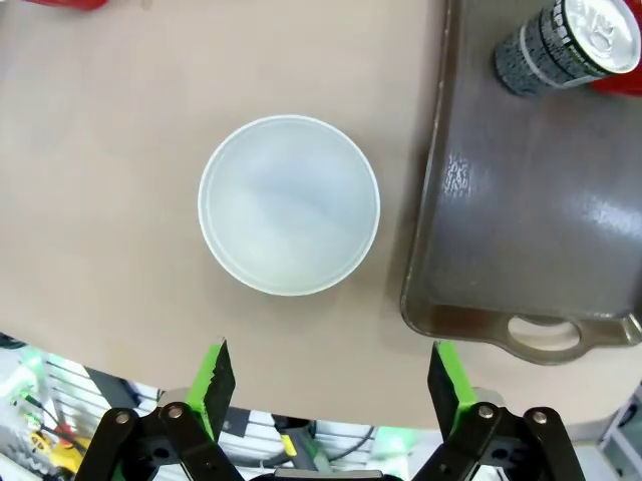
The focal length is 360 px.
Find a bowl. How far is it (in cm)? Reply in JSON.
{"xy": [289, 205], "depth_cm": 26.3}
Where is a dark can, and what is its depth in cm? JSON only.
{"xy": [567, 45], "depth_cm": 13.4}
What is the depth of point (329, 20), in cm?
22.8
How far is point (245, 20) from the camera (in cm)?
22.9
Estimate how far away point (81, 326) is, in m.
0.304
